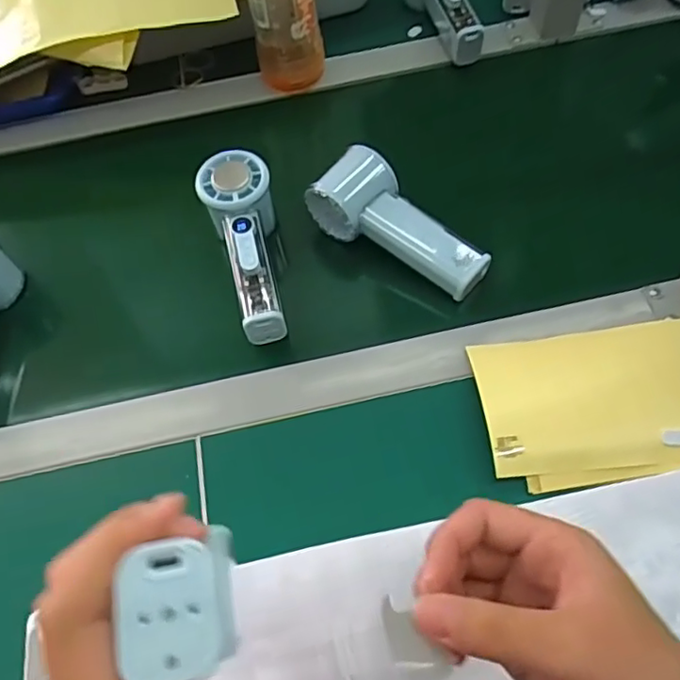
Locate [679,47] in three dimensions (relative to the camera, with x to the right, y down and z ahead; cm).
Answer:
(37.5, -32.3, 65.6)

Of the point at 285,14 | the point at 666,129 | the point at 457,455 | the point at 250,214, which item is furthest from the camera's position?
the point at 666,129

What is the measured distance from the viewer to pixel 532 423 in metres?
0.392

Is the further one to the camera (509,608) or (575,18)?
(575,18)

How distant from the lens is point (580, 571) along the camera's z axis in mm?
233

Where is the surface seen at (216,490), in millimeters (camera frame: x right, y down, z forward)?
(-92, 111, 440)

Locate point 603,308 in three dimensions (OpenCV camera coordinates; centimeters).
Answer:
(19.6, -2.4, 44.3)

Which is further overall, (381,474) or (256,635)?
(381,474)

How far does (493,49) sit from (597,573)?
550 mm

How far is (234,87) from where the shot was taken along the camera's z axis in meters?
0.610

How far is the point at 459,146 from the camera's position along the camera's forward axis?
0.868 m

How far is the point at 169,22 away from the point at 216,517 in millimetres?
427

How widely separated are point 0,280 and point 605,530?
480 millimetres

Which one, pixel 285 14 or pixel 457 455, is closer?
pixel 457 455

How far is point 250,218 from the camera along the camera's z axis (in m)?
0.470

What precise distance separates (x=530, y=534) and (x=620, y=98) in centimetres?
65.8

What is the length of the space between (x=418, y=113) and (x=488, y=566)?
0.779 metres

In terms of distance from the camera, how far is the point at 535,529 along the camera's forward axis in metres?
0.245

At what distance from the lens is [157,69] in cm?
62.3

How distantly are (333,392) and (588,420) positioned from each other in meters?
0.179

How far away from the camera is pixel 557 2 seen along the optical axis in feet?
1.859

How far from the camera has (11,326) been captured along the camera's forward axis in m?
0.498

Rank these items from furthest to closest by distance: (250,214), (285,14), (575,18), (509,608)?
(575,18)
(285,14)
(250,214)
(509,608)
